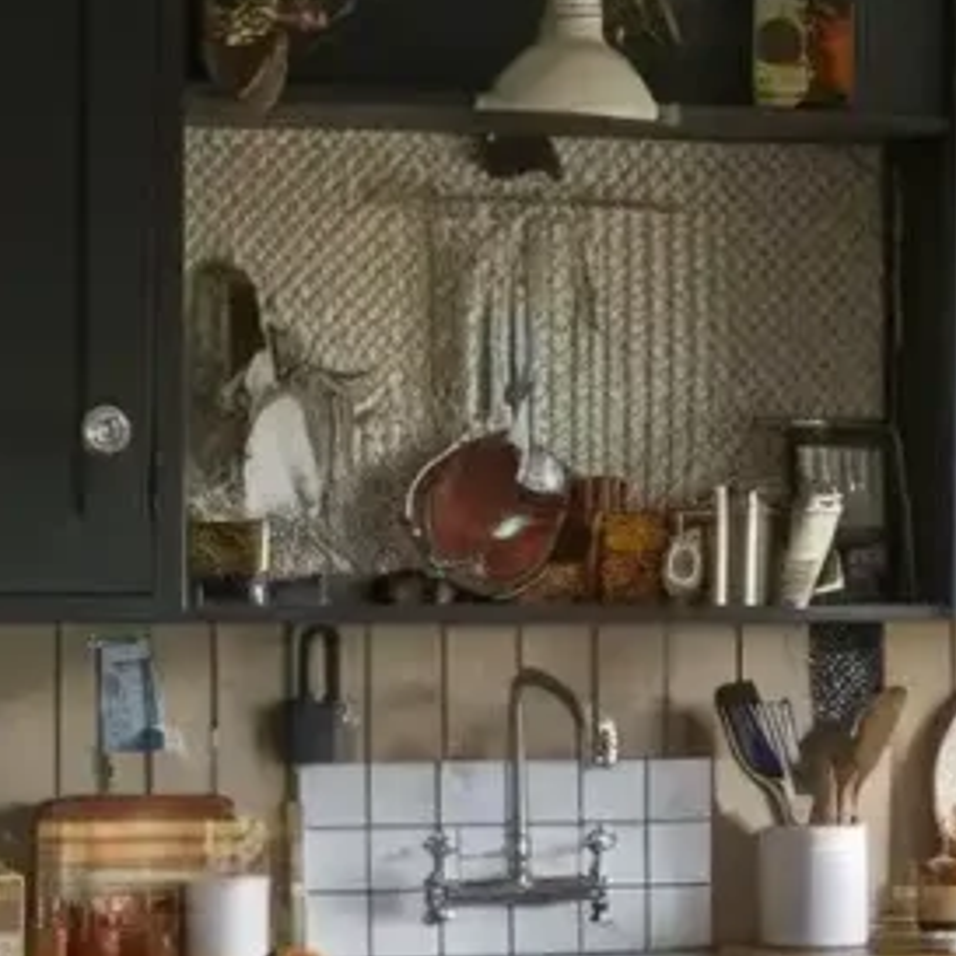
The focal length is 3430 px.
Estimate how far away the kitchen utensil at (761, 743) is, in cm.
468.4
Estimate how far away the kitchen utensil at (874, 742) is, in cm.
464.5
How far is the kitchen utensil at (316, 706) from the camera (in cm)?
453.5
